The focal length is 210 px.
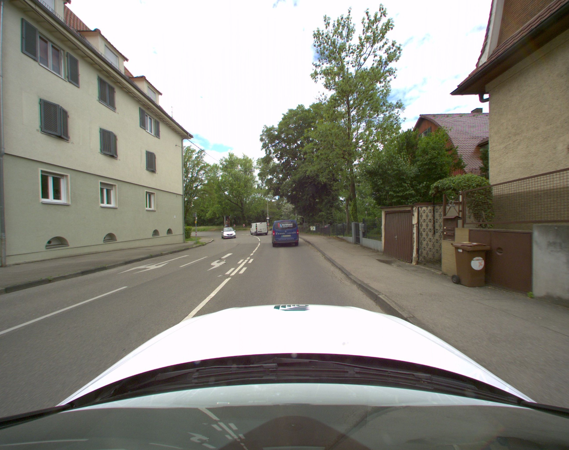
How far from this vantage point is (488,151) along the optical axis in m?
5.87

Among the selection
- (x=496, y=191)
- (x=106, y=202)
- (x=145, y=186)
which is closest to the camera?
(x=496, y=191)

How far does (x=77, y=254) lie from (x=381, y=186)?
1528 centimetres

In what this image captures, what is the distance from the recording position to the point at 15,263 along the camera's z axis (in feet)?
27.5

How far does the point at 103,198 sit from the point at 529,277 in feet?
58.3

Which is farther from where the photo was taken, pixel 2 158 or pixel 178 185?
pixel 178 185

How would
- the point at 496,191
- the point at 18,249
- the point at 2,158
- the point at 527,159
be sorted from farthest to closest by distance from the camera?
the point at 18,249 > the point at 2,158 > the point at 496,191 > the point at 527,159

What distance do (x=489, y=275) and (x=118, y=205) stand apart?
57.7ft

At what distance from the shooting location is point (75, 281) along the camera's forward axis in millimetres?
6724

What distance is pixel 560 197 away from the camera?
431 centimetres

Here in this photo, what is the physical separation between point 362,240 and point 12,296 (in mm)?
13269

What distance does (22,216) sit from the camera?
861 cm

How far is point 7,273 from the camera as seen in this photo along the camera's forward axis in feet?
23.0

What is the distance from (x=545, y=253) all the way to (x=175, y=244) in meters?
21.4

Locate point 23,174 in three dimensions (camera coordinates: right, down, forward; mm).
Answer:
(-10772, -1962, 8655)

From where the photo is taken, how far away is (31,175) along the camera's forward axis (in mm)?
8907

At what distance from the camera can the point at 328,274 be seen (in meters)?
6.42

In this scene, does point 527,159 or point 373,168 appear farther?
point 373,168

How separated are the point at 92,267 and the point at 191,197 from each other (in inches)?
1158

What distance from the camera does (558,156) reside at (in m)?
4.39

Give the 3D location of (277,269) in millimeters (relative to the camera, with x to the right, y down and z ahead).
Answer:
(-375, 1542, 7244)

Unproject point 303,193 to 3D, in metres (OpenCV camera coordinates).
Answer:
(1.84, -3.79, 27.13)
